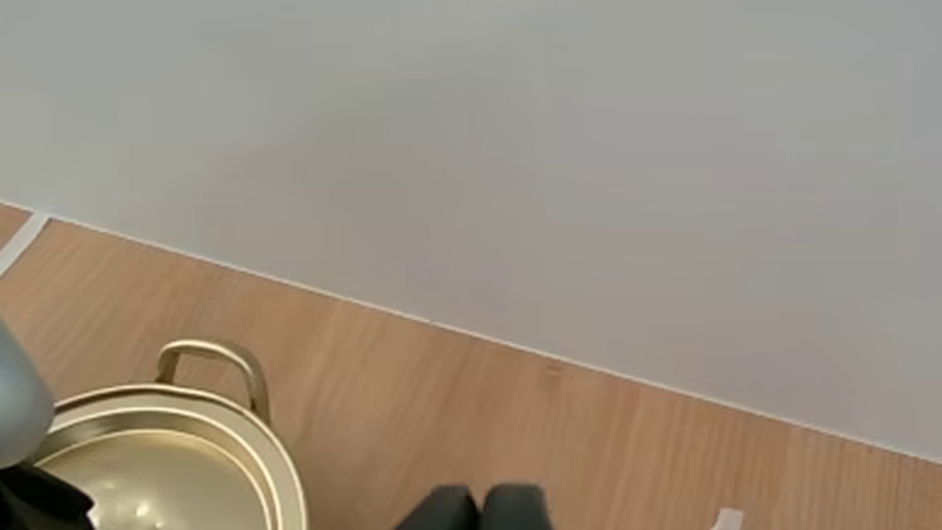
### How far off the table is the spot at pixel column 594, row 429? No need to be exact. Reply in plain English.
It's 0 cm up.

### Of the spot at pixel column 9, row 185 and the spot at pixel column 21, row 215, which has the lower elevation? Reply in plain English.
It's the spot at pixel column 21, row 215.

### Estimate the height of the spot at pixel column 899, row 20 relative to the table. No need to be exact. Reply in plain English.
Its height is 25 cm.

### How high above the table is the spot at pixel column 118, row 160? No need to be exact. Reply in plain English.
It's 7 cm up.

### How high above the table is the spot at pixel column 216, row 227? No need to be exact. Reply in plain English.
It's 3 cm up.

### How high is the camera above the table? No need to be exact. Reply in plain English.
The camera is at 44 cm.

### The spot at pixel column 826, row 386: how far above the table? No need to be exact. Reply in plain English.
It's 4 cm up.

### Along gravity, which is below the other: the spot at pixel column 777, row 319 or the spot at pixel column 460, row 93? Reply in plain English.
The spot at pixel column 777, row 319 is lower.

